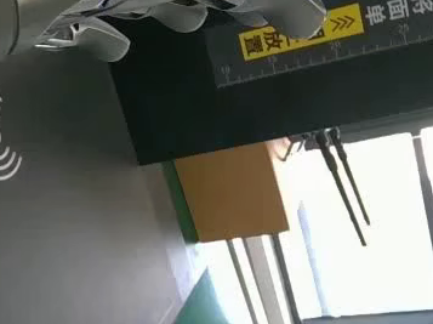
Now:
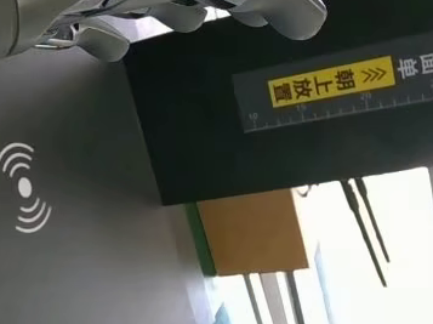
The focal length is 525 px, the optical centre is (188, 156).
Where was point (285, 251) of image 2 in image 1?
[266, 214]
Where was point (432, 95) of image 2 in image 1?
[400, 41]
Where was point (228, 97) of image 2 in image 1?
[200, 53]
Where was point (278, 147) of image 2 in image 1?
[251, 101]
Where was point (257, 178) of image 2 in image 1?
[232, 134]
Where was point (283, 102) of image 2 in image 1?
[254, 54]
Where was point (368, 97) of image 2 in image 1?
[337, 46]
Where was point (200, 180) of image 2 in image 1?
[176, 138]
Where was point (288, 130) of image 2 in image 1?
[260, 83]
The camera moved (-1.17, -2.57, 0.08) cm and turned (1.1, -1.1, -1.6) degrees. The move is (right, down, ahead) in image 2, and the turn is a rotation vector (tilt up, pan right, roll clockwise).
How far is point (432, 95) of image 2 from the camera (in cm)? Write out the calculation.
Match in image 1: (400, 41)
Lens distortion: small
With the camera's turn undone = (400, 41) rotated by (-1.1, 1.1, 1.6) degrees = (414, 57)
Disparity in y = 57 − 95 = -38 px
Pixels from centre = 57 − 156 = -99 px
Depth = (focal length × move down − pixels from centre × move ahead) / disparity = (525 × (-2.57) − (-99) × 0.08) / (-38) = (-1349.25 − (-7.92)) / (-38) = -1341.33 / (-38) = 35.3 cm
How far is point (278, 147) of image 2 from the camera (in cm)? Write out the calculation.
Match in image 1: (251, 101)
Lens distortion: small
With the camera's turn undone = (251, 101) rotated by (-1.1, 1.1, 1.6) degrees = (262, 113)
Disparity in y = 113 − 147 = -34 px
Pixels from centre = 113 − 156 = -43 px
Depth = (focal length × move down − pixels from centre × move ahead) / disparity = (525 × (-2.57) − (-43) × 0.08) / (-34) = (-1349.25 − (-3.44)) / (-34) = -1345.81 / (-34) = 39.6 cm
